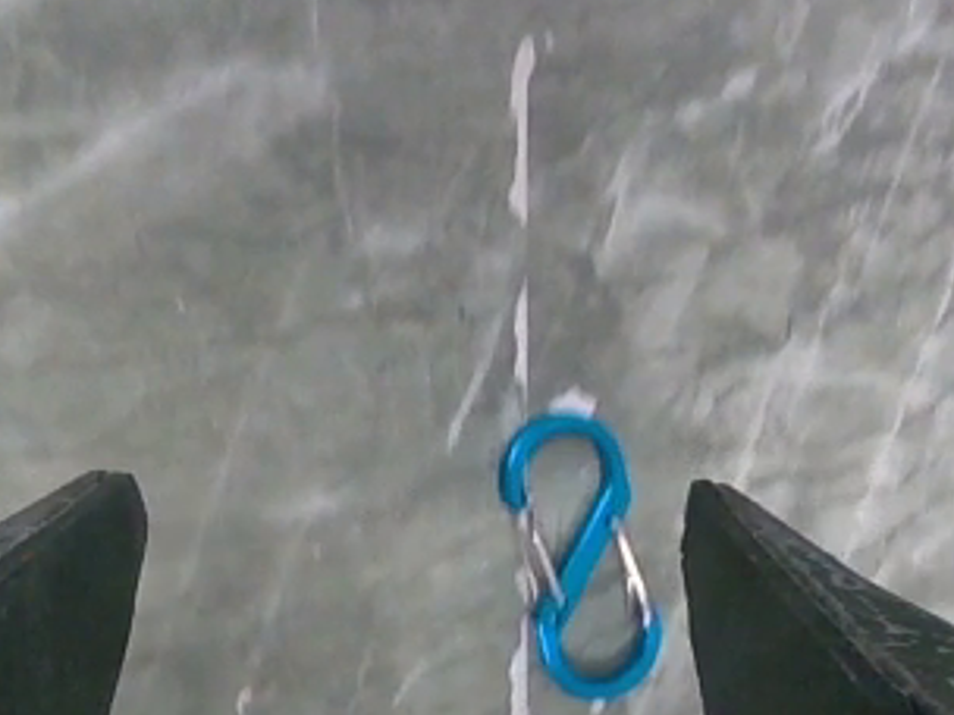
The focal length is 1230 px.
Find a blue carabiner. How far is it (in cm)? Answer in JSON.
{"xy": [563, 578], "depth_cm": 21.2}
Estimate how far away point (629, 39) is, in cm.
21.3
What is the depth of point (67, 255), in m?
0.187
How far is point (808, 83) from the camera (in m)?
0.224
